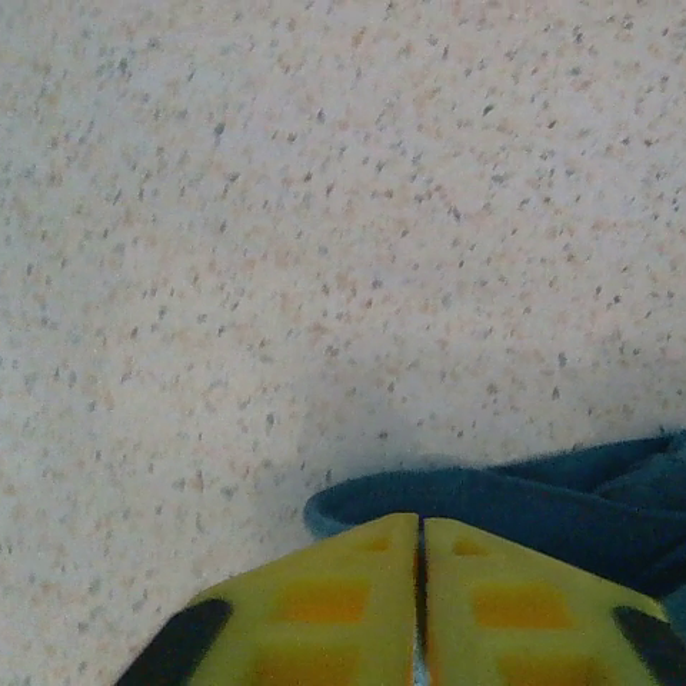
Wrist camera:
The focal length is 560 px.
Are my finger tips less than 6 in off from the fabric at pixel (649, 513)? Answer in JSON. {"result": true}
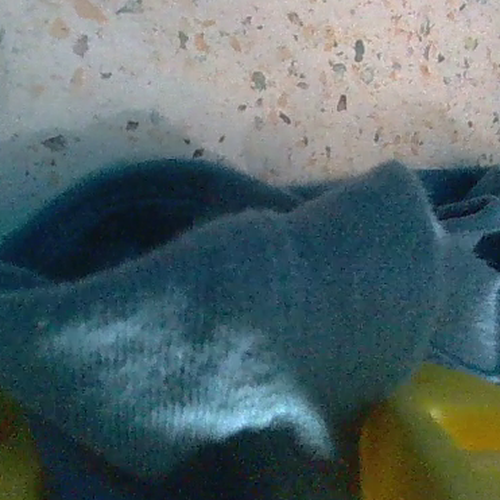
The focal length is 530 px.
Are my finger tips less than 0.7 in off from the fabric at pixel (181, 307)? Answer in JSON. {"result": false}
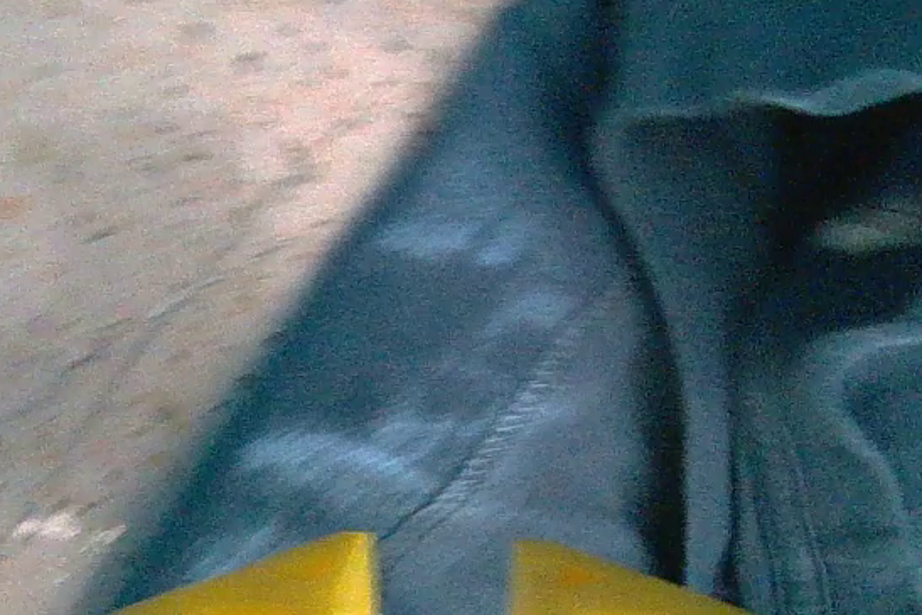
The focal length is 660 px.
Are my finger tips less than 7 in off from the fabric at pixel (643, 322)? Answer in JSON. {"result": true}
